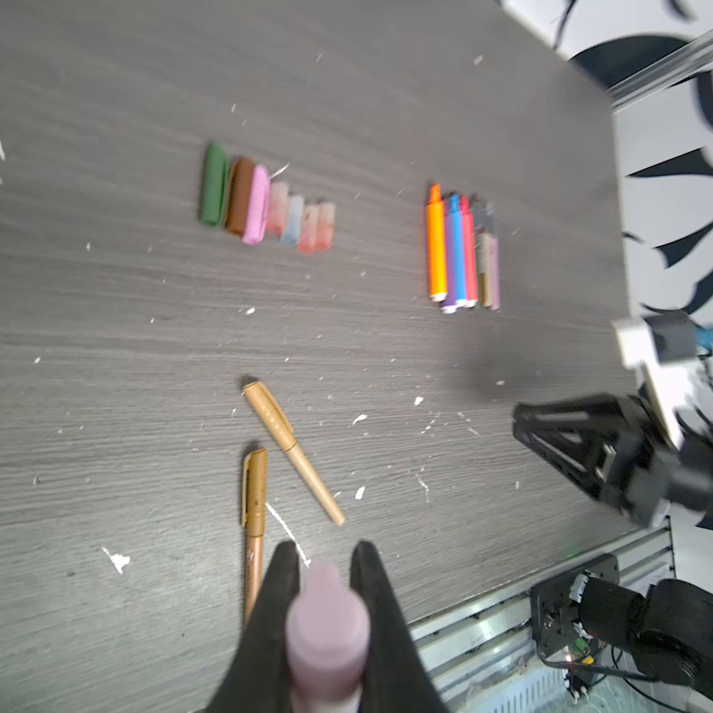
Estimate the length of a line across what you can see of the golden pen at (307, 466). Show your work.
Actual span ≈ 13.8 cm
Endpoints: (249, 383), (345, 520)
Apparent span = √((345 − 249)² + (520 − 383)²) = 167 px
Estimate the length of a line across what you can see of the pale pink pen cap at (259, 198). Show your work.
Actual span ≈ 6.2 cm
Endpoints: (251, 244), (265, 167)
Apparent span = √((265 − 251)² + (244 − 167)²) = 78 px
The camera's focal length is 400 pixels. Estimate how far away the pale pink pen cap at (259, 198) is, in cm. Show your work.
Distance = focal length × actual span / apparent span = 400 × 6.2 / 78 = 31.8 cm
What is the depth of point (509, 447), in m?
0.47
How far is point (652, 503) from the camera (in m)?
0.30
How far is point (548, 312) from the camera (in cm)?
55.1
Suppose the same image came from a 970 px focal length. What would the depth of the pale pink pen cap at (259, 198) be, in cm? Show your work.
Distance = focal length × actual span / apparent span = 970 × 6.2 / 78 = 77.1 cm
